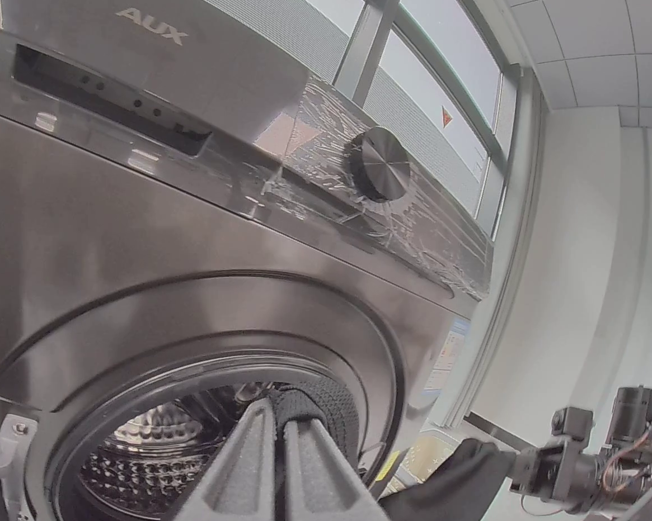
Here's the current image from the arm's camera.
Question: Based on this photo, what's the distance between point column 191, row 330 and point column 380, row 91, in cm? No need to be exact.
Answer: ~135 cm

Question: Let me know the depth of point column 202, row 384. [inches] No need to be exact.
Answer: ~7 in

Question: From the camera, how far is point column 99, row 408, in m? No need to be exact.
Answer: ~0.14 m

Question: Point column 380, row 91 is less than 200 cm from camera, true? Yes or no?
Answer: yes

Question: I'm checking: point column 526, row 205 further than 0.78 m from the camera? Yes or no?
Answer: yes

